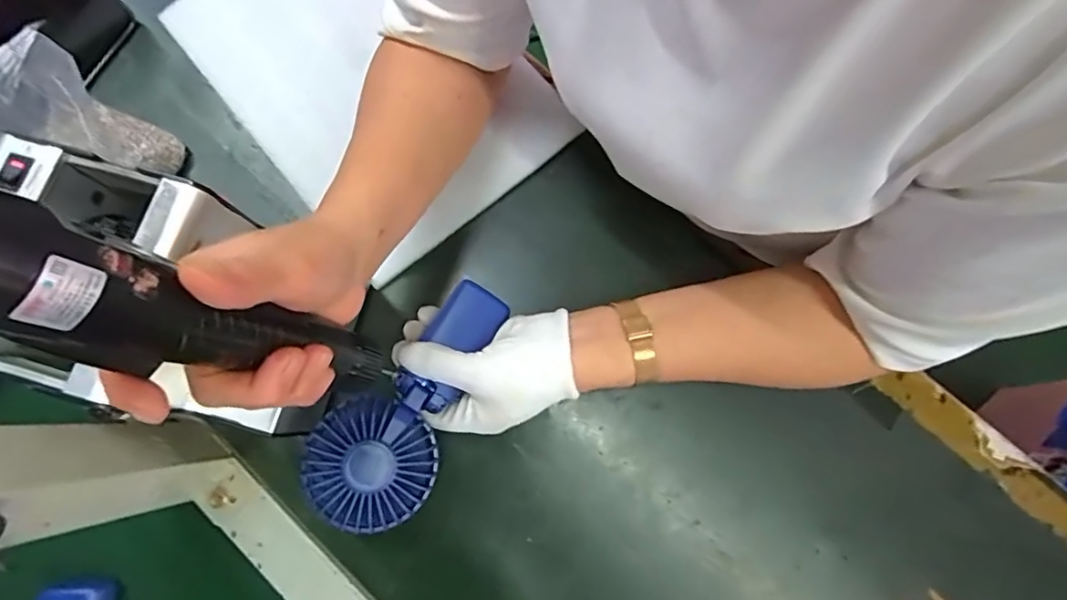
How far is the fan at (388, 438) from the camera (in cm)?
37.3
